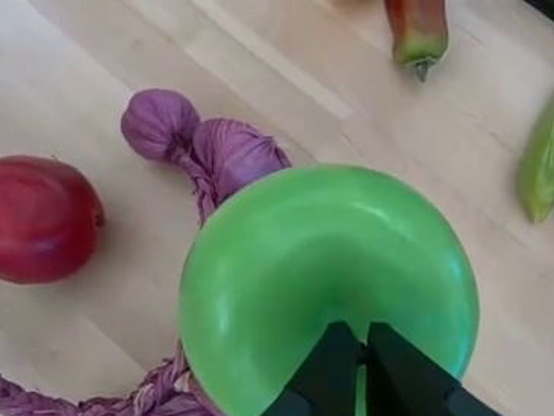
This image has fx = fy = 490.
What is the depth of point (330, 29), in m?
0.359
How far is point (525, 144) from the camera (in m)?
0.339
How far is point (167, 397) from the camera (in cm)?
27.0
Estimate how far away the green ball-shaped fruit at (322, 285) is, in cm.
12.1
